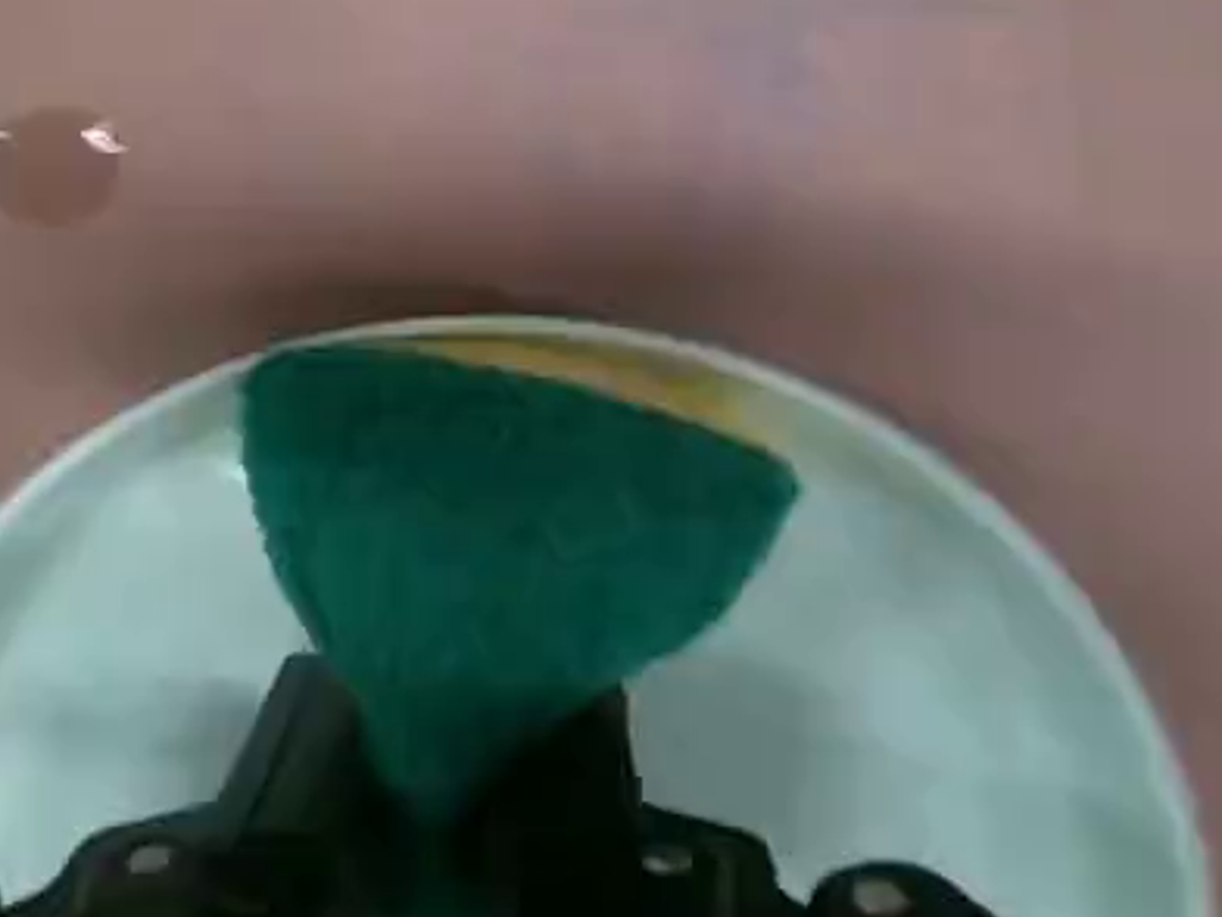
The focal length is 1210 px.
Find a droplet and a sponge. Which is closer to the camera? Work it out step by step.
Droplet: pixel (51, 157), depth ~ 16.5 cm
Sponge: pixel (494, 538), depth ~ 12.9 cm
Depths: 12.9 < 16.5
Closer to the camera: sponge
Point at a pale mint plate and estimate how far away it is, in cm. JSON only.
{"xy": [908, 693], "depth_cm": 16.4}
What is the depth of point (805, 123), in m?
0.158
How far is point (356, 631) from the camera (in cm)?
12.6
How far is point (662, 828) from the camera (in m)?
0.109
